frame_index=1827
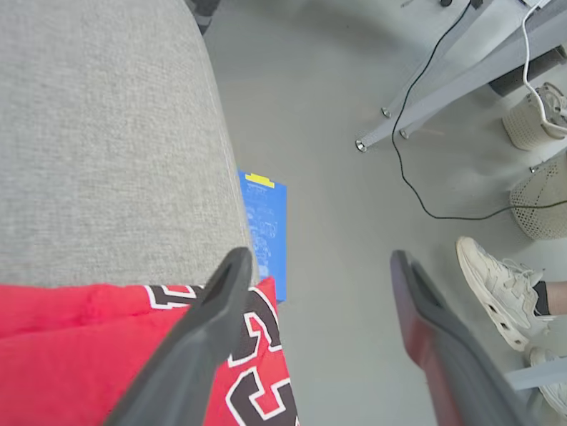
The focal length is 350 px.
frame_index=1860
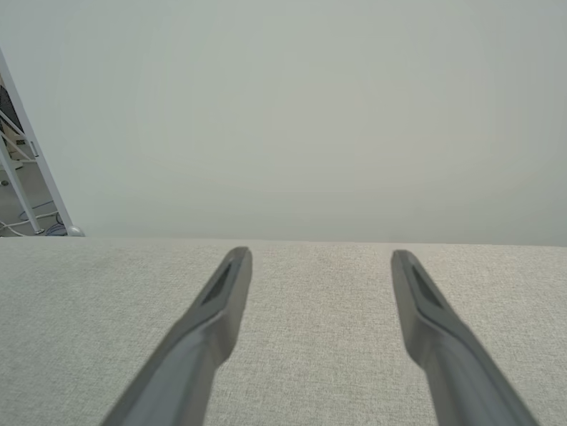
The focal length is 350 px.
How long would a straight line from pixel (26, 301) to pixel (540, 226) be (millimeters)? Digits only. 778
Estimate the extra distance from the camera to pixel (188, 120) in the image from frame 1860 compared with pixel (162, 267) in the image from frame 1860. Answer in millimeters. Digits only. 235
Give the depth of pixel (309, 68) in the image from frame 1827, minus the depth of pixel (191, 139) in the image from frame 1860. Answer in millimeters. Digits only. 359
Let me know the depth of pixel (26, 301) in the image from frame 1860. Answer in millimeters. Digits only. 403
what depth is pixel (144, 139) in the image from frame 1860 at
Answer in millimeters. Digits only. 727
